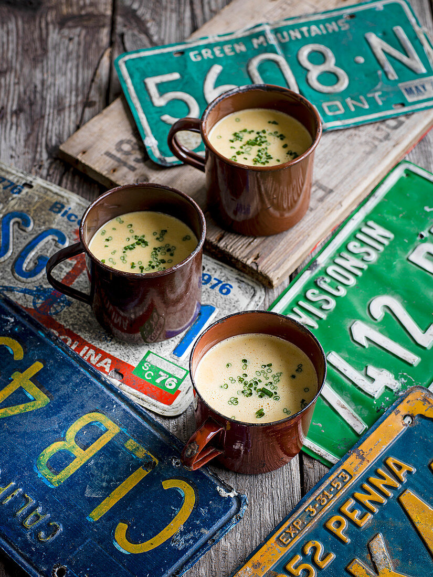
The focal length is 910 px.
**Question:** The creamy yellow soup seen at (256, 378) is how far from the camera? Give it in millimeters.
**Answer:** 661 mm

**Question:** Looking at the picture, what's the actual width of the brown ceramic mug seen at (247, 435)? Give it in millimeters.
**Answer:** 85 mm

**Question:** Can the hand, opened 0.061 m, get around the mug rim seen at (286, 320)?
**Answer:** No

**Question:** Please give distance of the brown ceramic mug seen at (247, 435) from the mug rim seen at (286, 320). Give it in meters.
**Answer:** 0.095 m

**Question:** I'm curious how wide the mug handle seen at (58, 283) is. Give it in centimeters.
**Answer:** 3.5 cm

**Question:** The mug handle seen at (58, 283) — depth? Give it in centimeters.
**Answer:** 71.3 cm

